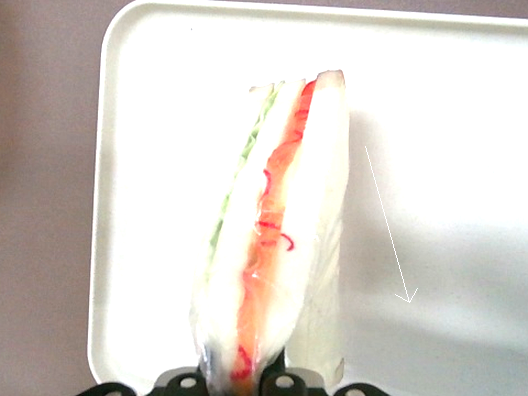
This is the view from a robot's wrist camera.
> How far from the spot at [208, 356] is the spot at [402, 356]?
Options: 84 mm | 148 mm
148 mm
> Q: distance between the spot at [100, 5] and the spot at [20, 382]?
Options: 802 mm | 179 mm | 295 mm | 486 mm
295 mm
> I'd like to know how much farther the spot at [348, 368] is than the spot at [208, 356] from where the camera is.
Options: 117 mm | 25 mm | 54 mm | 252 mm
117 mm
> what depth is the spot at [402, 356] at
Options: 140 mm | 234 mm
234 mm
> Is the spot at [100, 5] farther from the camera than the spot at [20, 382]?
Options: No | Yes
No
